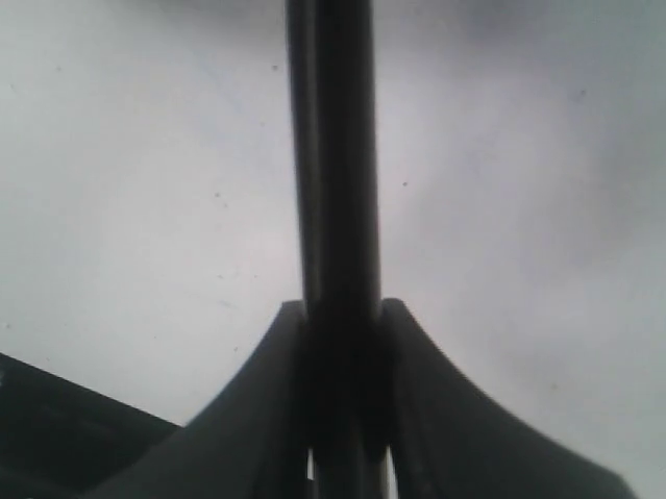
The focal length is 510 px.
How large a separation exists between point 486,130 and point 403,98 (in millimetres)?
21

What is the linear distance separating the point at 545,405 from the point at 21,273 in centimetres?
19.1

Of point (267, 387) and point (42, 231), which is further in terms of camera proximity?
point (42, 231)

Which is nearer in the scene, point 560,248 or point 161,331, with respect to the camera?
point 560,248

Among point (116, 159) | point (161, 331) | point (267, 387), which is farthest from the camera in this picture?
point (161, 331)

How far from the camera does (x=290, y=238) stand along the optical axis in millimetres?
155

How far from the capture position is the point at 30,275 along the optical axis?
7.29 inches

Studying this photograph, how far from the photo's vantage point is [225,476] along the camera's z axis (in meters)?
0.063

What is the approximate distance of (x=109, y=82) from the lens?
0.131m

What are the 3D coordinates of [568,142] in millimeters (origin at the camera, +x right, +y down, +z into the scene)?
(56, -25, 122)

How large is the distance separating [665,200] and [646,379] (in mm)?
70

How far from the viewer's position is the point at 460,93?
0.118m

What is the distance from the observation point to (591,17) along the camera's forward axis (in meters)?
0.104

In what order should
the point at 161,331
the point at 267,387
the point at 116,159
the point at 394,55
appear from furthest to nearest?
1. the point at 161,331
2. the point at 116,159
3. the point at 394,55
4. the point at 267,387

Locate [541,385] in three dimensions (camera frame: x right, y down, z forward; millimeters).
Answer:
(71, 46, 178)

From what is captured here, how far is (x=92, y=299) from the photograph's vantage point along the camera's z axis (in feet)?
0.617

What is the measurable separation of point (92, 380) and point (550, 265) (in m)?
0.185

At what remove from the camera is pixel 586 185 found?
12.8 centimetres

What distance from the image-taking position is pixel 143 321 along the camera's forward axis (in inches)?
7.52

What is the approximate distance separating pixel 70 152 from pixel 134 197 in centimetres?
2.1

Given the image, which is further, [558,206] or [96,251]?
[96,251]

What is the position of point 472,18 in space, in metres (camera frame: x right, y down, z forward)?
(0.030, -0.049, 0.107)

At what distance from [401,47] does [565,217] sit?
0.062 meters
